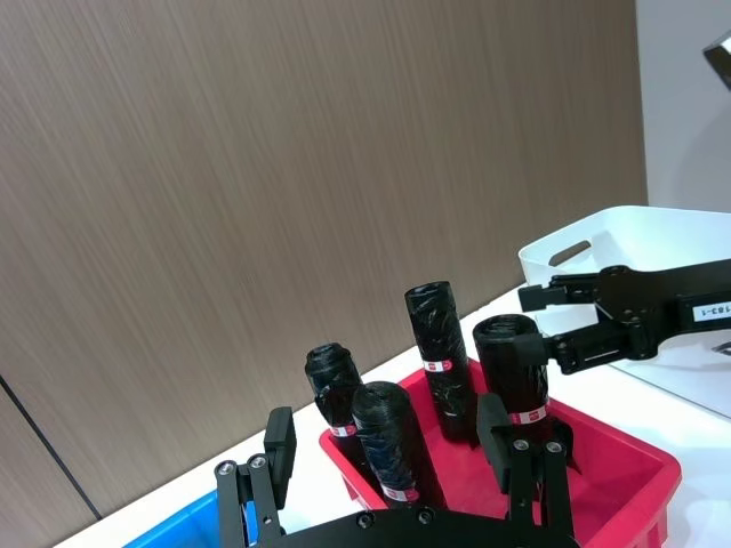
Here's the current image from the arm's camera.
Input: i need the depth for the spot at pixel 666,298
Output: 25.7 cm
Input: What's the depth of the spot at pixel 184,412 in this frame?
Output: 53.6 cm
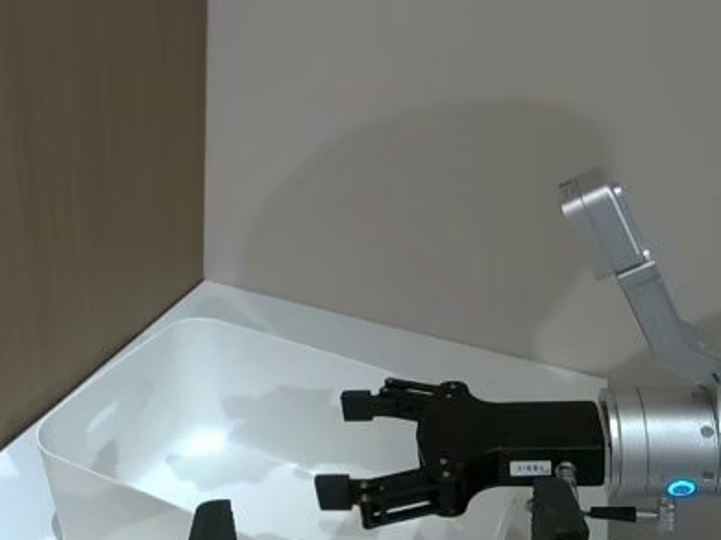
Input: i need the depth for the spot at pixel 174,269
Output: 83.4 cm
Input: What's the depth of the spot at pixel 335,206 in this frame?
Output: 80.9 cm
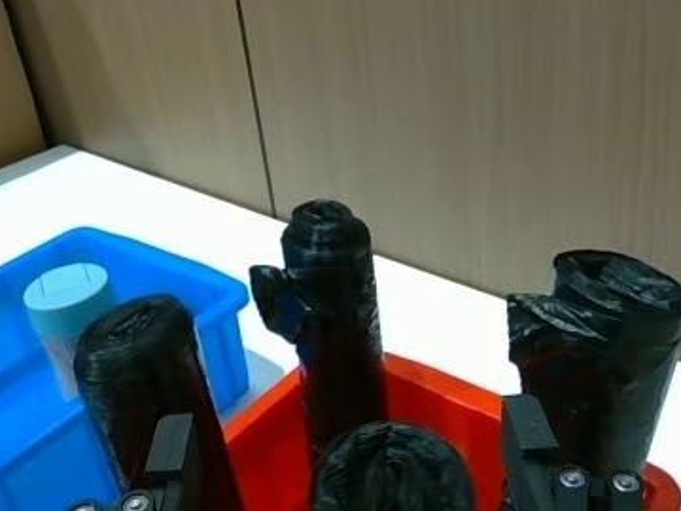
Input: i need the depth for the spot at pixel 384,377
Output: 35.2 cm
Input: What's the depth of the spot at pixel 617,158 in this frame?
Output: 42.7 cm
